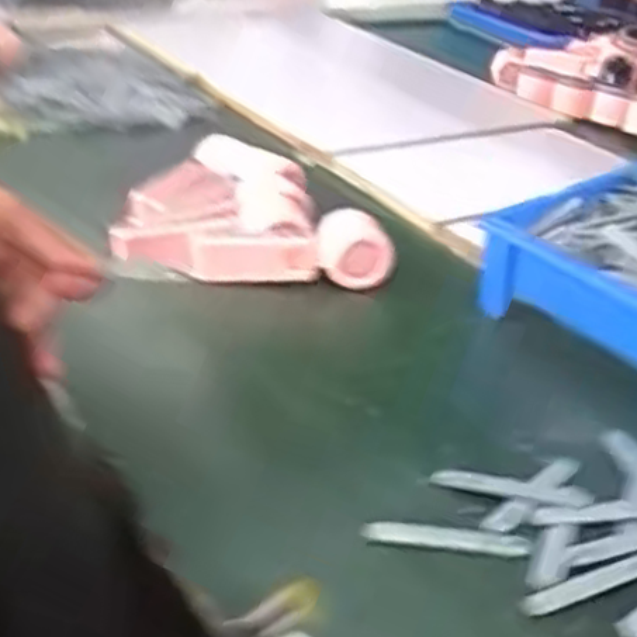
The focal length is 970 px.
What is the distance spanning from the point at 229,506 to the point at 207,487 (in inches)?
0.93

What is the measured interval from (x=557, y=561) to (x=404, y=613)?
10.1cm

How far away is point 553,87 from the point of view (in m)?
1.38

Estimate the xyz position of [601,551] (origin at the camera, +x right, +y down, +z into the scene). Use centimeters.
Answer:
(16.8, 13.9, 56.3)

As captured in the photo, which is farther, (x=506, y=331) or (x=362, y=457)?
(x=506, y=331)

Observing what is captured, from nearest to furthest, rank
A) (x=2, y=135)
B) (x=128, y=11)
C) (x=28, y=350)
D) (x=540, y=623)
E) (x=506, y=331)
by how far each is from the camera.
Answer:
(x=540, y=623), (x=28, y=350), (x=506, y=331), (x=2, y=135), (x=128, y=11)

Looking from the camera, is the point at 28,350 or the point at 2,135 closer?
the point at 28,350

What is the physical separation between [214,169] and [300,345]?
0.28 m

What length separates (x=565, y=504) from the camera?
0.60 metres

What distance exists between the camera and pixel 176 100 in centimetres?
127.7

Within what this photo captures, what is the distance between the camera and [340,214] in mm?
877

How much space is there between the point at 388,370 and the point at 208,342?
0.476 feet

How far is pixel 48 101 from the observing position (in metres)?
1.22

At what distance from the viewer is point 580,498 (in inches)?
23.80

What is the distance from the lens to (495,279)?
82.3 centimetres

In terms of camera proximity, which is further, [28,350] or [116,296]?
[116,296]

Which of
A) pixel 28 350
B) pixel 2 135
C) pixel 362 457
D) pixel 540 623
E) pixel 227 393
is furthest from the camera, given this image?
pixel 2 135

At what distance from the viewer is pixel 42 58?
1319mm

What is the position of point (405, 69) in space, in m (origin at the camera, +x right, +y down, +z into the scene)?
(0.144, -0.408, 1.589)

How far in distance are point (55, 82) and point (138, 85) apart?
10.2 cm

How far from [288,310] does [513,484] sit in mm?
290

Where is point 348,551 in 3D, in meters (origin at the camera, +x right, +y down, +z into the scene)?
(0.017, 0.136, 0.563)

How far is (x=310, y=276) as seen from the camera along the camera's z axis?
0.87 meters
